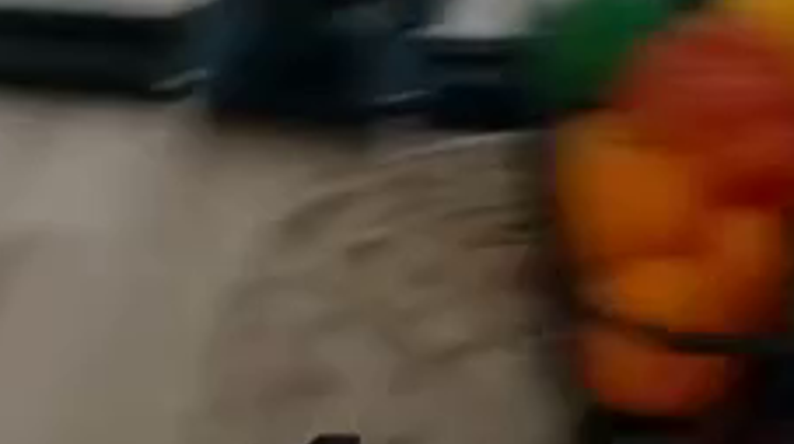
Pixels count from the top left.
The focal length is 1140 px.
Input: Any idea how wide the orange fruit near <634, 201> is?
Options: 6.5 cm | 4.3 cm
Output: 4.3 cm
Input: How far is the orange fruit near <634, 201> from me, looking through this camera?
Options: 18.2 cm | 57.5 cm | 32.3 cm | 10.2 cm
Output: 32.3 cm
